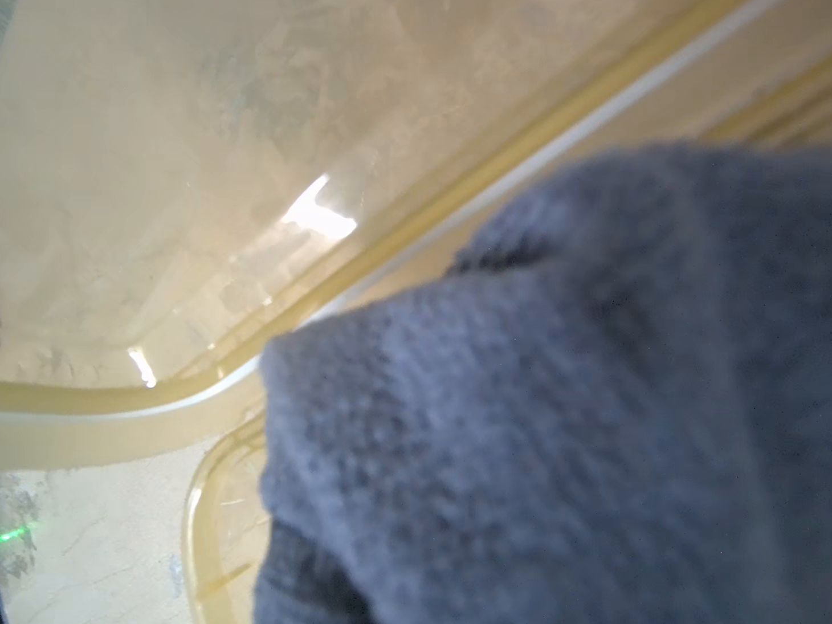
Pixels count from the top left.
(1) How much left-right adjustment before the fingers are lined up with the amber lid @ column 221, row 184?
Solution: 0.080 m left
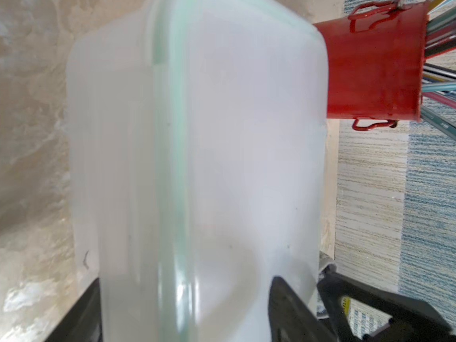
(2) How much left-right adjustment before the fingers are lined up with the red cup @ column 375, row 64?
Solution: 0.146 m right
